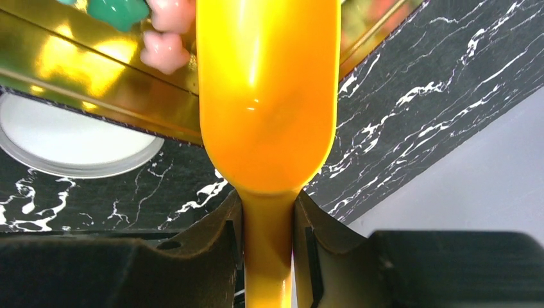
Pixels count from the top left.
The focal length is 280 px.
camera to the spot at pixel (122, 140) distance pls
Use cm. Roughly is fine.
19 centimetres.
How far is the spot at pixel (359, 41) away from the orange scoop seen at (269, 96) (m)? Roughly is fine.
0.06 metres.
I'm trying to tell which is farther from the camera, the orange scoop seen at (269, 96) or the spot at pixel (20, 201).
The spot at pixel (20, 201).
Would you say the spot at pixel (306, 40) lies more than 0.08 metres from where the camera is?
Yep.
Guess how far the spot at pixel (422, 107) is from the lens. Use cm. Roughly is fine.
31 centimetres.
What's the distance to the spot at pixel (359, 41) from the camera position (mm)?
146 millimetres.
